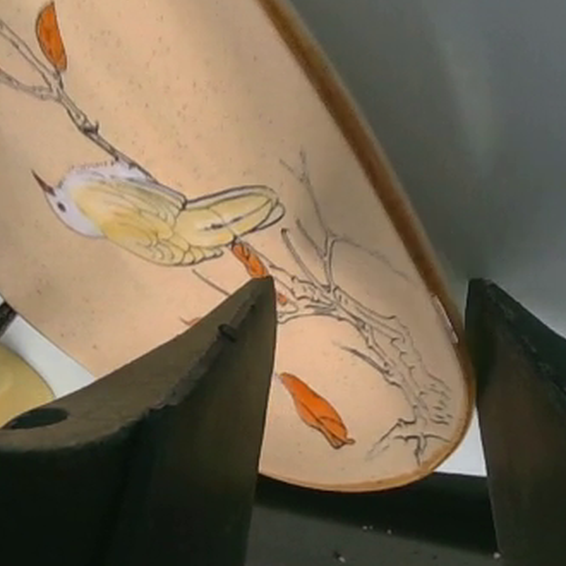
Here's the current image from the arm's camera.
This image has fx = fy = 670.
**Question:** How far am I from the cream floral round plate at 69,59, measured at the fingertips in cm? Roughly is fine. Spell it out.
**Answer:** Nine centimetres.

